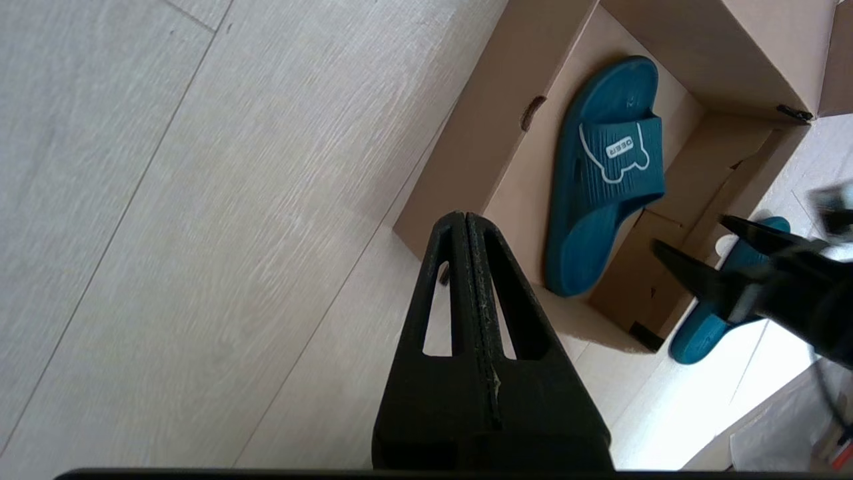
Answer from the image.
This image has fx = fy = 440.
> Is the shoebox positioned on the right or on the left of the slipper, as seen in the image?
right
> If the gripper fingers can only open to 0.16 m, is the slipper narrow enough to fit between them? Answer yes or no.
yes
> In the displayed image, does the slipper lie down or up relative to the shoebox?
down
